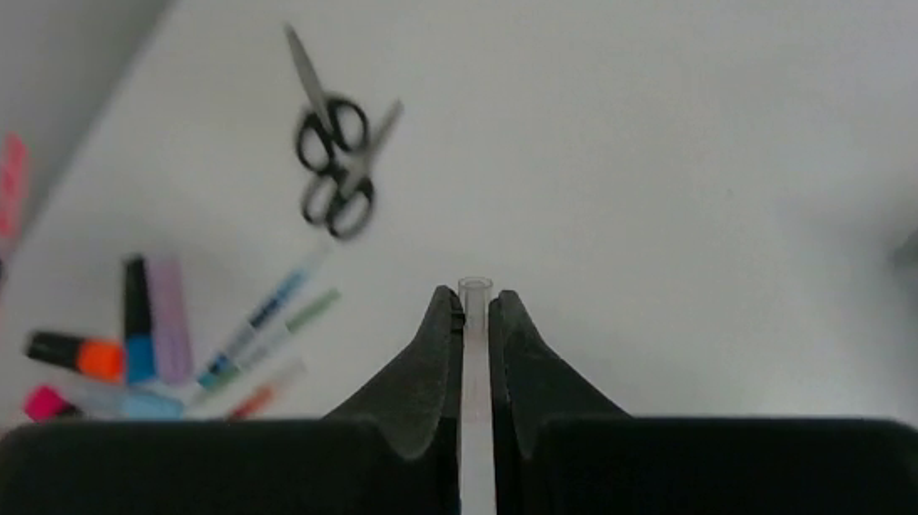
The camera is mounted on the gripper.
Q1. Where along the depth axis is the blue pen at 297,277, counting from the camera? Answer in mm. Format: JSON
A1. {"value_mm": 498}

Q2. Measure the sideways offset of the blue pen at 297,277 from the jaws. Answer in mm. Format: JSON Positive means right.
A2. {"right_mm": -139}

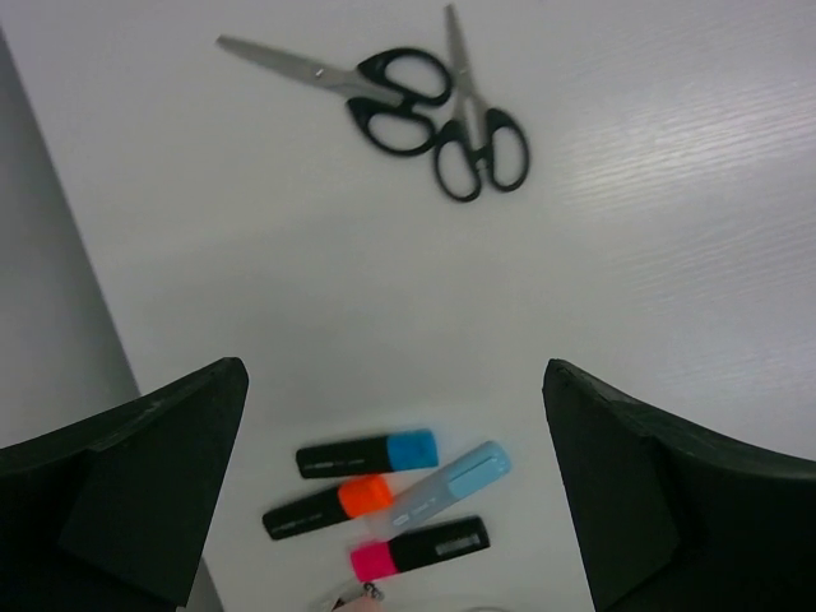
Q3. Where along the depth axis is the light-blue pen at 486,464, counting from the camera? Answer in mm. Format: JSON
A3. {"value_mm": 338}

Q4. Measure the sideways offset of the light-blue pen at 486,464 from the jaws. Answer in mm. Format: JSON Count right as positive.
A4. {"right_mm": 57}

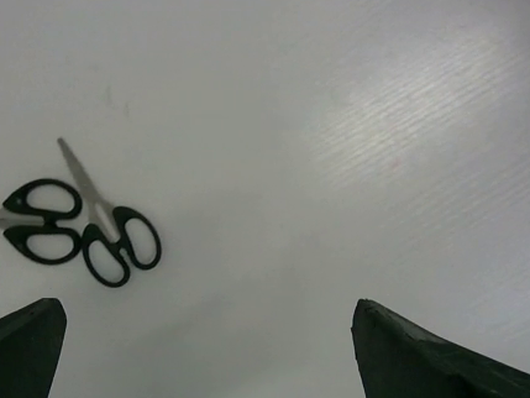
Q5. Where along the depth axis is the scissors at 21,220, counting from the camera? Answer in mm. Format: JSON
A5. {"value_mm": 361}

Q6. Measure the sideways offset of the scissors at 21,220 from the jaws. Answer in mm. Format: JSON Count right as positive.
A6. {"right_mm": -146}

